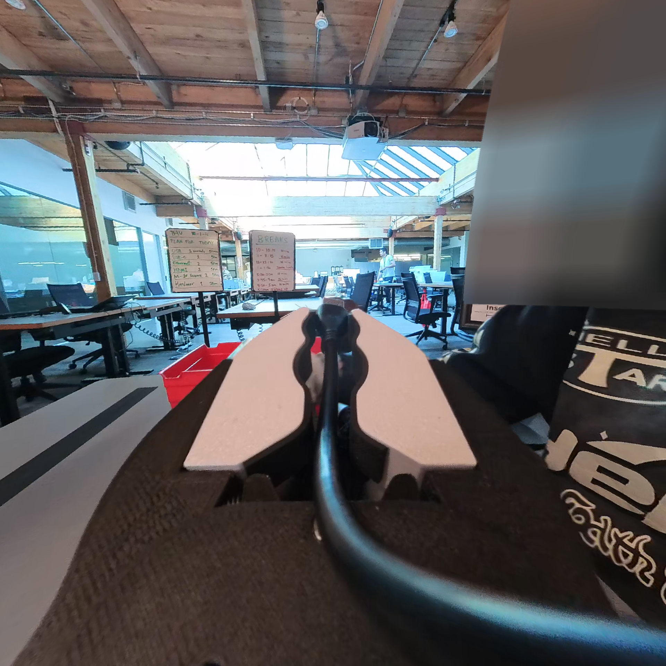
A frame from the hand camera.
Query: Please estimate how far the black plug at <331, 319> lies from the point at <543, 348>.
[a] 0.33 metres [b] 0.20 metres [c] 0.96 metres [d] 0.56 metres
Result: [a] 0.33 metres
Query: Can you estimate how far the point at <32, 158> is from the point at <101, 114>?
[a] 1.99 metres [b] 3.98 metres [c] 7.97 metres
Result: [a] 1.99 metres
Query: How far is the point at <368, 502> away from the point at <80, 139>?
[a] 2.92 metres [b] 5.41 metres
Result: [b] 5.41 metres
